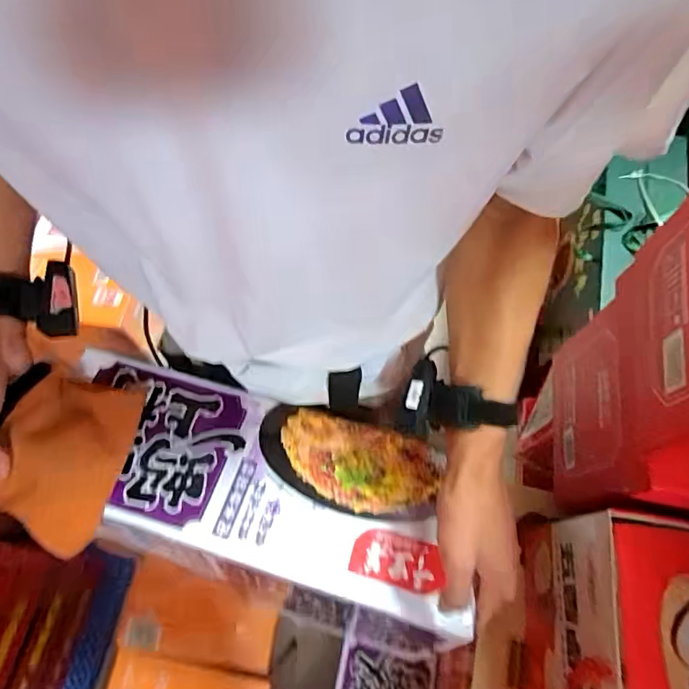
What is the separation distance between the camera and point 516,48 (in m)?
0.20

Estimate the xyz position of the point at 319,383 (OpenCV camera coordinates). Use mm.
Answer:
(-27, 39, 522)

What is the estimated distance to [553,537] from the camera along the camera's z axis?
0.62 meters

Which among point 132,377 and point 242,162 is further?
point 132,377

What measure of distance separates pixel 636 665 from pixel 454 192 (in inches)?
16.67

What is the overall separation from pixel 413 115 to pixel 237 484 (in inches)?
16.09

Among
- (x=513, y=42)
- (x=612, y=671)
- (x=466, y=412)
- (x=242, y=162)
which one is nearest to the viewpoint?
(x=513, y=42)

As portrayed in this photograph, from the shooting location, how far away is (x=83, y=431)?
0.52 m

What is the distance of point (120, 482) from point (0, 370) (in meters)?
0.16

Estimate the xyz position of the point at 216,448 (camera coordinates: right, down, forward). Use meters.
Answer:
(-0.138, 0.110, 0.539)

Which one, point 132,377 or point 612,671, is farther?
point 132,377

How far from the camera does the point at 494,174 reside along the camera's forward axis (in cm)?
27.4

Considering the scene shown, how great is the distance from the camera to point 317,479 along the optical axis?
52.7 cm

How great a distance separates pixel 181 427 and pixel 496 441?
335 millimetres

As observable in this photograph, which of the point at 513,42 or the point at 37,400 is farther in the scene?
the point at 37,400

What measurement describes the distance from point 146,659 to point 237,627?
0.533ft

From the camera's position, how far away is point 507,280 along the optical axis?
0.40 m

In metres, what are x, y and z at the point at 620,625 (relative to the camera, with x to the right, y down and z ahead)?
(0.235, 0.239, 0.450)

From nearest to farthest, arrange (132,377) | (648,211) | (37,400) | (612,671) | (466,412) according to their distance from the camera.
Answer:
(466,412)
(612,671)
(37,400)
(132,377)
(648,211)

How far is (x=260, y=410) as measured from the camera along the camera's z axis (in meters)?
0.56

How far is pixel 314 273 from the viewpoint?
1.132 feet

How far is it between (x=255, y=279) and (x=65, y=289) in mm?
229

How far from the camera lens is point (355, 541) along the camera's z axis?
49.4cm
